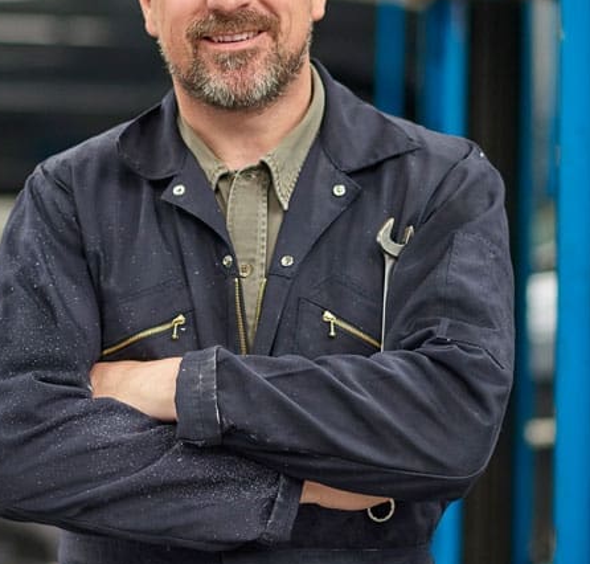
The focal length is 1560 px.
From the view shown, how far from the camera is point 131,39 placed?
7662mm

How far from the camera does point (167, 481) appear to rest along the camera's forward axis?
1489 mm

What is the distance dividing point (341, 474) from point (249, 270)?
24 cm

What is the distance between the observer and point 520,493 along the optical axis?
2.50 meters

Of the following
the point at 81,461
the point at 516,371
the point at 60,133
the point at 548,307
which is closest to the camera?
the point at 81,461

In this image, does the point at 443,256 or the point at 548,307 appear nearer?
the point at 443,256

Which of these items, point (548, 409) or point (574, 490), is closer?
point (574, 490)

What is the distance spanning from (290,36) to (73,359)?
39 cm

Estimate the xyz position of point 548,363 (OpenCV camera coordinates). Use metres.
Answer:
(0.93, 0.30, 5.83)

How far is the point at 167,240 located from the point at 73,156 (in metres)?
0.15

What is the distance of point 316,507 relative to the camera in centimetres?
156

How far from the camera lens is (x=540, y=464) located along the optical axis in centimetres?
539

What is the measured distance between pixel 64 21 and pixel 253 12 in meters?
6.29

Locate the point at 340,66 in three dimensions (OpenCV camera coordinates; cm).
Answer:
(22, -102, 747)

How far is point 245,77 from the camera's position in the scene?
60.2 inches

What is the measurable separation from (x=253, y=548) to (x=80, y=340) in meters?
0.27

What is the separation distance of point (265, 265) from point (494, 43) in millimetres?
1032

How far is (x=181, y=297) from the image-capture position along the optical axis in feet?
5.18

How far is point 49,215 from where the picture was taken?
1.61m

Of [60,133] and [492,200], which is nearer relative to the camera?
[492,200]

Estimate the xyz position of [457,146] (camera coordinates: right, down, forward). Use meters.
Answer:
(0.17, -0.14, 1.63)

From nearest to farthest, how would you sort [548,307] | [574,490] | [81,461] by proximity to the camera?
1. [81,461]
2. [574,490]
3. [548,307]

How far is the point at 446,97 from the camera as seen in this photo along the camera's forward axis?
2463 millimetres
